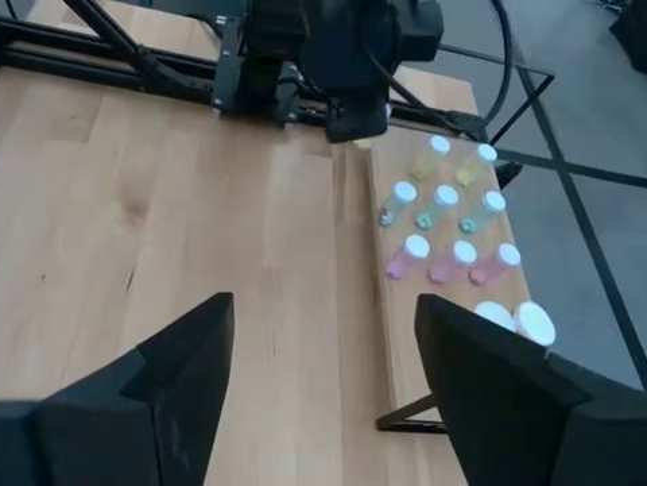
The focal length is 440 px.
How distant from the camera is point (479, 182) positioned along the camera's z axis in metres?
0.646

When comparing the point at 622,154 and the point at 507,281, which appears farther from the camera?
the point at 622,154

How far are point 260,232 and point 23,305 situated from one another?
273 millimetres

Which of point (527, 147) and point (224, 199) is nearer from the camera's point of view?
point (224, 199)

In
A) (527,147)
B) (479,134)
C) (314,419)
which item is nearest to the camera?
(314,419)

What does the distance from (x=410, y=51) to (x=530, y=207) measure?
191.8cm

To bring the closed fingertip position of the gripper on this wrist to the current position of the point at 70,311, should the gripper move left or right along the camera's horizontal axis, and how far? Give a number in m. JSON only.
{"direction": "left", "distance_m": 0.263}

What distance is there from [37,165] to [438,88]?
66.6cm

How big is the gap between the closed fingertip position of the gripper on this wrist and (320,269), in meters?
0.437

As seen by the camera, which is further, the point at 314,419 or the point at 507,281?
the point at 507,281

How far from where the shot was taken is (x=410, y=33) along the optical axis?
33.2 cm

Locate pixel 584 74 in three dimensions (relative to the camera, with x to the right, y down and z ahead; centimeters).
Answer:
(163.2, -105.8, 287.4)

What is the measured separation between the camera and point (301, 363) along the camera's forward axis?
479 mm

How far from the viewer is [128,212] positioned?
503mm

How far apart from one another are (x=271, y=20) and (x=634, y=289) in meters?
2.069

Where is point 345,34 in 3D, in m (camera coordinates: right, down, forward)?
(0.015, -0.147, 0.307)

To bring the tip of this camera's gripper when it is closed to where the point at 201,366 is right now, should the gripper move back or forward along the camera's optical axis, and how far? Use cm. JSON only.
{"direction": "back", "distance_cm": 3.4}

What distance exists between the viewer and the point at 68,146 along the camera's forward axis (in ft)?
1.711

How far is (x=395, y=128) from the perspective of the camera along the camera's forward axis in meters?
0.657

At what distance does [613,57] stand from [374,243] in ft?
11.188

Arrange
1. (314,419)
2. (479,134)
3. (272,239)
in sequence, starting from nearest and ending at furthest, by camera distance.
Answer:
(314,419) < (272,239) < (479,134)

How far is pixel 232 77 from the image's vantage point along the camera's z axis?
629mm

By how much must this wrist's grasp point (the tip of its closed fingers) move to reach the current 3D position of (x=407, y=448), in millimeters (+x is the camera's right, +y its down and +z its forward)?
(88, 199, 358)

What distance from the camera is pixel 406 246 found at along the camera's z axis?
465mm

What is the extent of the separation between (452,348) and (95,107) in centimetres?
61.9

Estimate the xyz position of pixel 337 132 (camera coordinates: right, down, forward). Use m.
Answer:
(0.012, -0.101, 0.401)

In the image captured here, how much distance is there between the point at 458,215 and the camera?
1.974 ft
